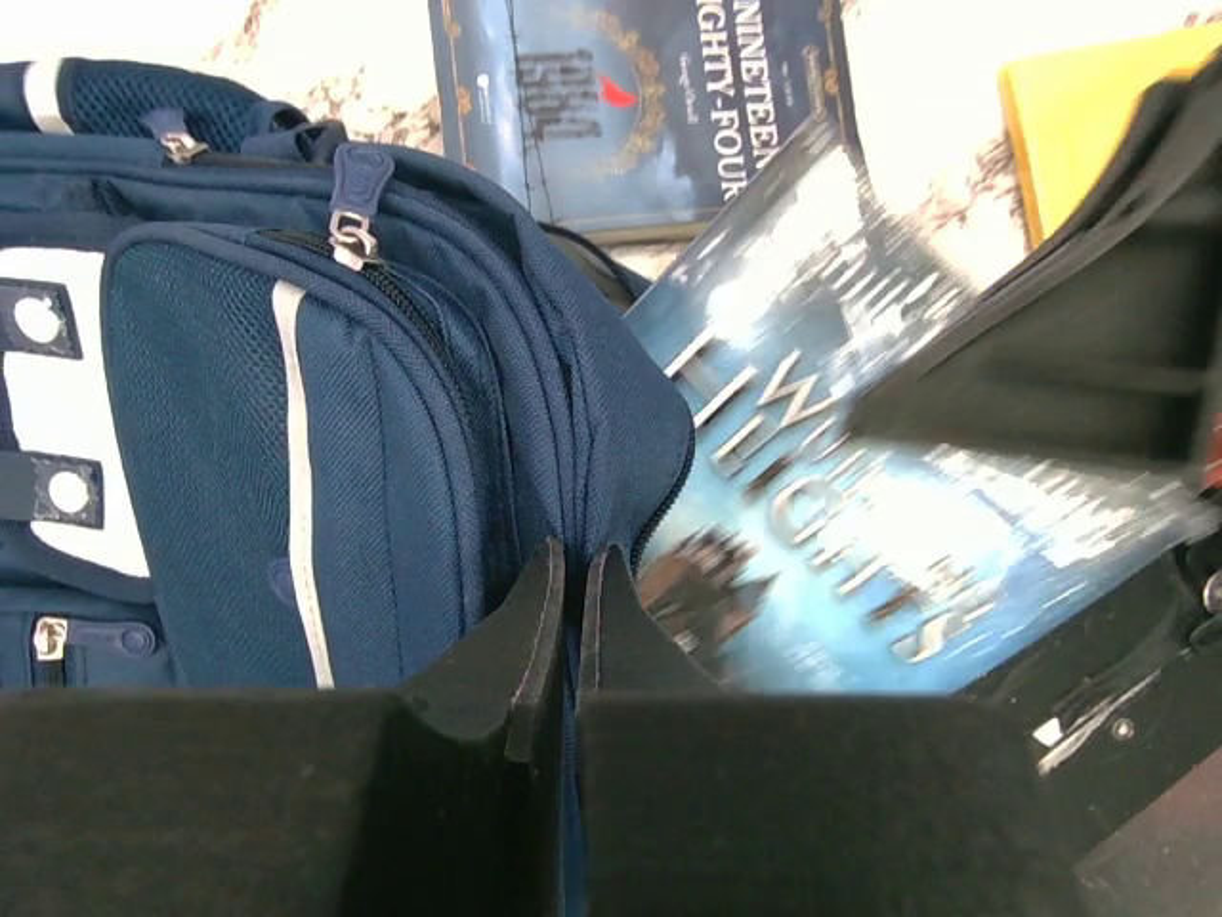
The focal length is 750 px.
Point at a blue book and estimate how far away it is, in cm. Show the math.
Pixel: (621, 115)
Edges: (443, 121), (852, 121)
Apparent size = 852 - 443 = 409 px
Physical size ≈ 20.5 cm
Depth = focal length · physical size / apparent size = 750 · 20.5 / 409 = 37.6 cm
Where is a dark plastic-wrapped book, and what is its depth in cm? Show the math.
Pixel: (821, 562)
Edges: (655, 285), (1016, 652)
Apparent size = √((1016 - 655)² + (652 - 285)²) = 515 px
Physical size ≈ 14.8 cm
Depth = focal length · physical size / apparent size = 750 · 14.8 / 515 = 21.6 cm
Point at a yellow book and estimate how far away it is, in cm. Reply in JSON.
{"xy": [1072, 100], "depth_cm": 40.5}
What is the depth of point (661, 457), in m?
0.16
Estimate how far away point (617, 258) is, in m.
0.39
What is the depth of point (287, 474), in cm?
15.8
